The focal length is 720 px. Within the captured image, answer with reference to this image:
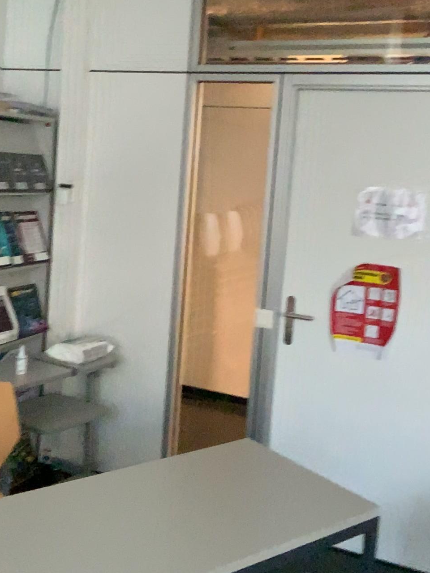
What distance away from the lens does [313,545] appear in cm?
204

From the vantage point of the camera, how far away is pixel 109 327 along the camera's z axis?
369cm

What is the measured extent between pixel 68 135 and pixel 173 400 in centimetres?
145

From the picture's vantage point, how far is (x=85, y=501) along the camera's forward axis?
2081mm

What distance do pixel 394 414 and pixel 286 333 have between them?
0.59 metres

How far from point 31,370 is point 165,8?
1.83 metres

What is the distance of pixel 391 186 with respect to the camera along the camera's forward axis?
3.08 m

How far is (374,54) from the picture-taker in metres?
3.61

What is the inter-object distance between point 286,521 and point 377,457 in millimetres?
1297

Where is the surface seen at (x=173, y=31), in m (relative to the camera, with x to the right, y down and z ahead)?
(-0.20, -1.23, 3.35)

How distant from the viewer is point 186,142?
3428 millimetres

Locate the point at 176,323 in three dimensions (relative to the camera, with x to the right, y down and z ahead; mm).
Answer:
(-194, 183, 3597)

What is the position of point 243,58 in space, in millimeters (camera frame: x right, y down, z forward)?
(153, -1223, 3748)

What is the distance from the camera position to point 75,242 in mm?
3693

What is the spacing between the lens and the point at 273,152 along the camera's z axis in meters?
3.27

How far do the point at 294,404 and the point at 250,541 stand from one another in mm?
1474

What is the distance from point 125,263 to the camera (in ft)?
11.9

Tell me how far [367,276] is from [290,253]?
14.5 inches
